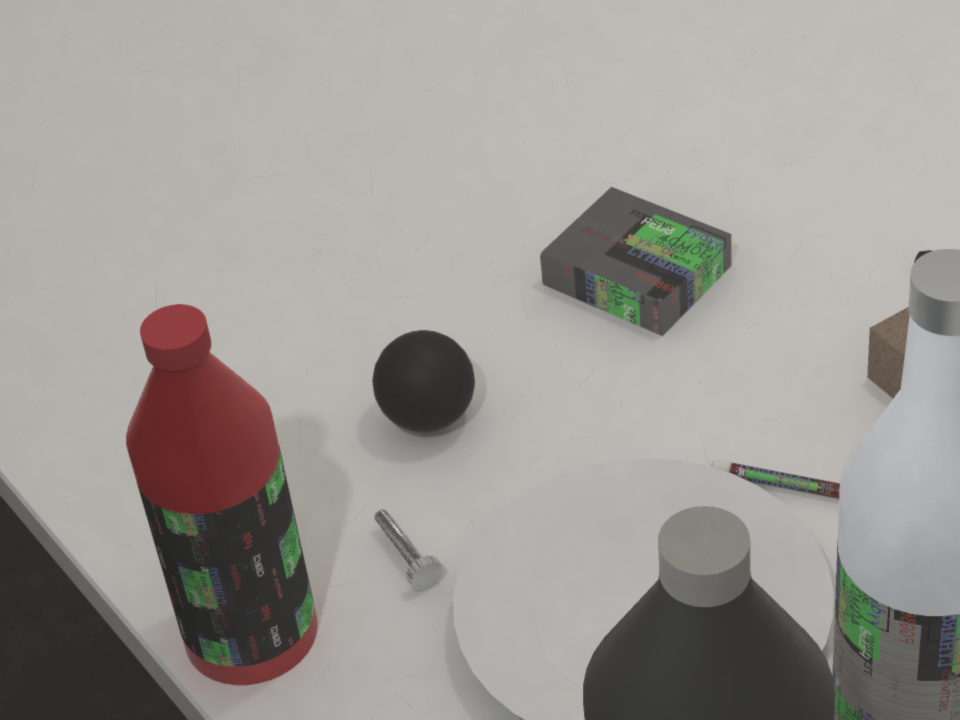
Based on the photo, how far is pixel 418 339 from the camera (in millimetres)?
1149

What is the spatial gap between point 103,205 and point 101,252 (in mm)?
48

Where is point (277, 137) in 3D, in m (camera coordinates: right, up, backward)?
(-0.134, 0.147, -1.390)

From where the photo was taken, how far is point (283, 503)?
1.003 m

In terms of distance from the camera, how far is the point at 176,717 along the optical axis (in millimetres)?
2102

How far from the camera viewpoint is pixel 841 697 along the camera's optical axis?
93.6cm

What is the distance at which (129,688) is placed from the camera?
7.002 feet

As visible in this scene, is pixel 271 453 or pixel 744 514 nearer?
pixel 271 453

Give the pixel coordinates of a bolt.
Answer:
[419, 565]

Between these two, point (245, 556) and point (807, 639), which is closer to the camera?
point (807, 639)

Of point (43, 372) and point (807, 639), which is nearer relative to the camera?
point (807, 639)

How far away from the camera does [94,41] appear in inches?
58.79

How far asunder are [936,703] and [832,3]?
2.214ft

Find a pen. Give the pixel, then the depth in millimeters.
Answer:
(780,479), 1116 millimeters

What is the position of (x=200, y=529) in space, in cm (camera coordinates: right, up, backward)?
(-13.0, -7.9, -97.7)

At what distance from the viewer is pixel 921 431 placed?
819 mm

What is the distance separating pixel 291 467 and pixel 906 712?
0.399 metres

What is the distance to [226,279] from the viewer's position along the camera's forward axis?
1289 millimetres

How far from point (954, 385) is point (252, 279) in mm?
584
